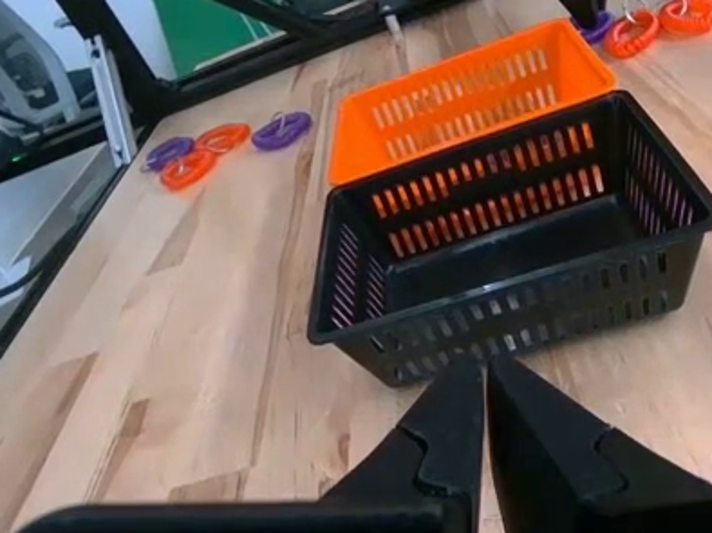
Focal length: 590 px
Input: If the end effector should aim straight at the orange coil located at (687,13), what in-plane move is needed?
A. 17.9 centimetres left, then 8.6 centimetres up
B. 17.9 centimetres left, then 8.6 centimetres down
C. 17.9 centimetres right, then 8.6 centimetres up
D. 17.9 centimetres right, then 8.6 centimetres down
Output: C. 17.9 centimetres right, then 8.6 centimetres up
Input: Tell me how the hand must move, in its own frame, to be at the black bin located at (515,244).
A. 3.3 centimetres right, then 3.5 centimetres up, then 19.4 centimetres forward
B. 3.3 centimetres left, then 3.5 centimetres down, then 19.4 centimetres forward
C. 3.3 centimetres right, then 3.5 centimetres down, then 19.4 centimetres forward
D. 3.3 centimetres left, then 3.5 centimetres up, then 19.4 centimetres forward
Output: C. 3.3 centimetres right, then 3.5 centimetres down, then 19.4 centimetres forward
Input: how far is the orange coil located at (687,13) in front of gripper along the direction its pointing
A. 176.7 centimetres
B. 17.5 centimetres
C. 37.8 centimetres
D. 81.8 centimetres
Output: C. 37.8 centimetres
